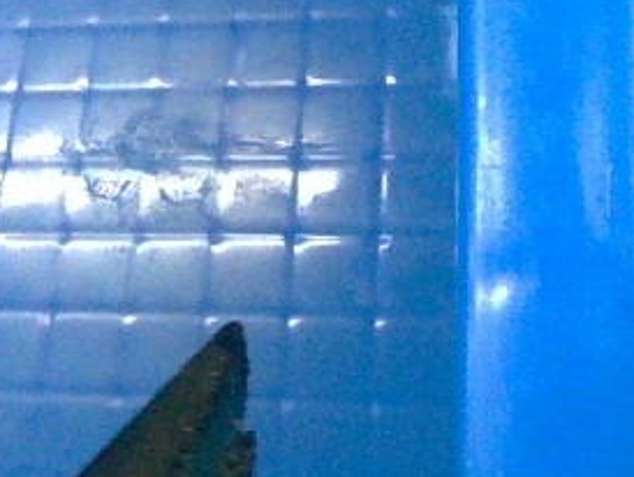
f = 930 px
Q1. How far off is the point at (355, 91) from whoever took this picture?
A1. The estimated depth of the point at (355, 91) from the camera is 250 mm.

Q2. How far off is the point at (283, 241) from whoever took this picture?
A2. The estimated depth of the point at (283, 241) from the camera is 243 mm.

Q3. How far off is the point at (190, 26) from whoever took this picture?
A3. The estimated depth of the point at (190, 26) from the camera is 266 mm.

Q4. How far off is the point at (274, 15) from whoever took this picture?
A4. The estimated depth of the point at (274, 15) from the camera is 261 mm.

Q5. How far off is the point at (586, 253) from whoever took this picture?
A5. The estimated depth of the point at (586, 253) from the camera is 76 mm.

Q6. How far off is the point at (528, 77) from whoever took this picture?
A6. The estimated depth of the point at (528, 77) from the camera is 76 mm.

